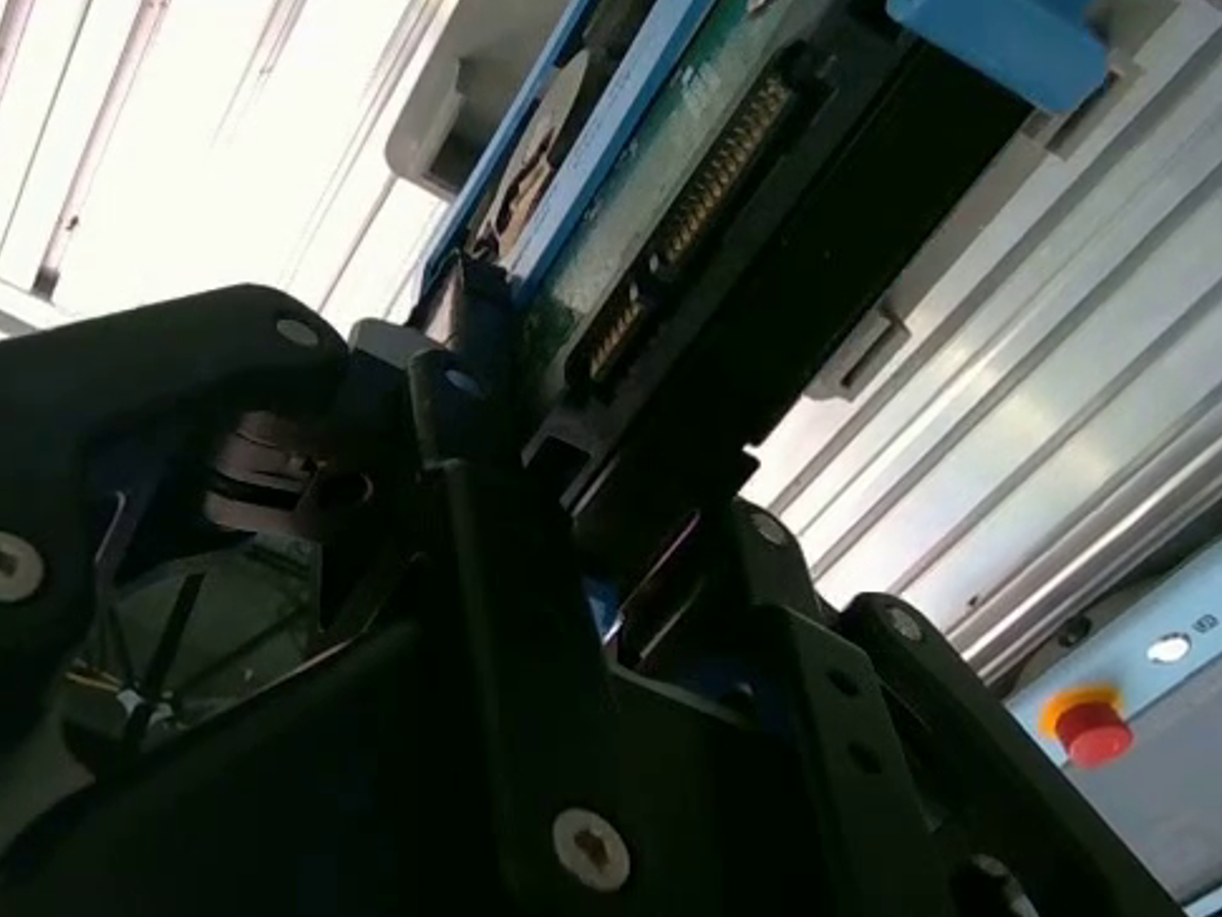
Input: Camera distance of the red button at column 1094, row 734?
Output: It's roughly 17.4in from the lens.
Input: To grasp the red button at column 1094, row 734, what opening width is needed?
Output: About 1.1in across.
